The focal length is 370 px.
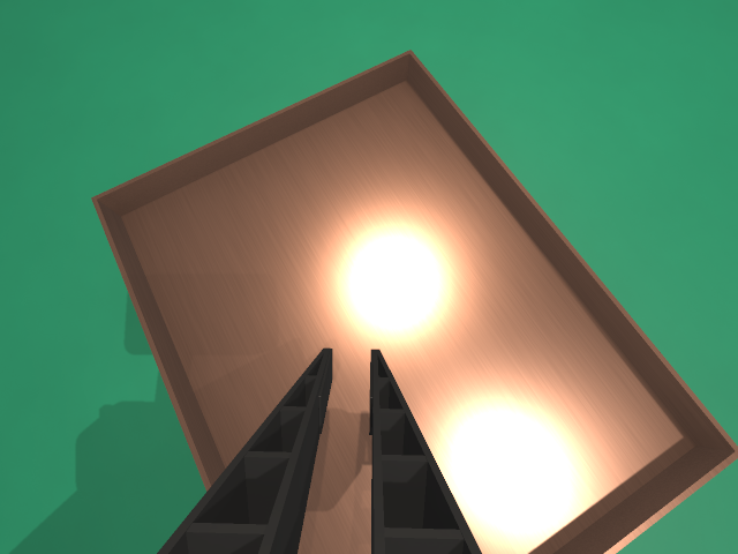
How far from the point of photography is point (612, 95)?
0.262 meters

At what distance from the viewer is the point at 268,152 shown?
0.246 metres

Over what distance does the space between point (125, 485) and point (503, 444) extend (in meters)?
0.196

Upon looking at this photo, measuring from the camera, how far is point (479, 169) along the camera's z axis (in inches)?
9.42

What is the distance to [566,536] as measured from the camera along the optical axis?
177mm

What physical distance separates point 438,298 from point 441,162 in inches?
3.68

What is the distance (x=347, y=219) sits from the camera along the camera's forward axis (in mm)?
230

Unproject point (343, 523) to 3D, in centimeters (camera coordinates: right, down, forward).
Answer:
(-1.3, 12.1, 18.0)

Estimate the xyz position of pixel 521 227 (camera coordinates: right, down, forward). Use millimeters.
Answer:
(95, -30, 228)

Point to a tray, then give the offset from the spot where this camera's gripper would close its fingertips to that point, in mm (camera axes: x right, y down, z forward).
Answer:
[420, 283], offset (38, -32, 69)

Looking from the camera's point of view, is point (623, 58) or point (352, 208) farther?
point (623, 58)

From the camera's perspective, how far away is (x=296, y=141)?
24.9 centimetres

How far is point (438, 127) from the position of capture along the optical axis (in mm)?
251

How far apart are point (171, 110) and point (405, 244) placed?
0.641ft

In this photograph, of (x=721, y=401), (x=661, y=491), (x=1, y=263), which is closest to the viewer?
(x=661, y=491)

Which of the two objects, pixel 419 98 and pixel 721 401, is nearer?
pixel 721 401

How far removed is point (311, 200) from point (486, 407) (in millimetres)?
160

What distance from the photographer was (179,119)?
10.22 inches
